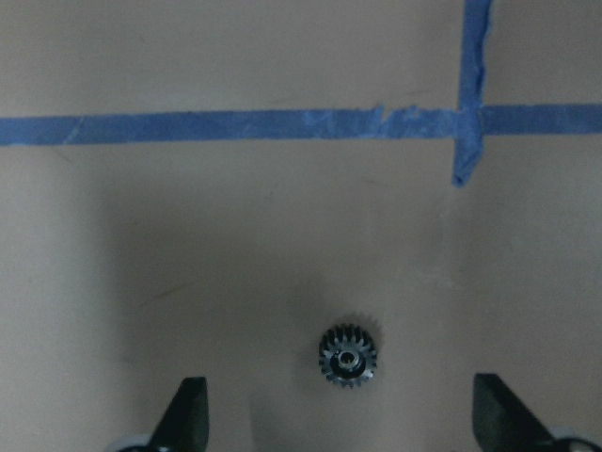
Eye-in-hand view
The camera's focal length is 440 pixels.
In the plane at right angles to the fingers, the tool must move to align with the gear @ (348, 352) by 5 mm right and 10 mm up.
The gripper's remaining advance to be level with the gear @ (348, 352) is 5 mm.
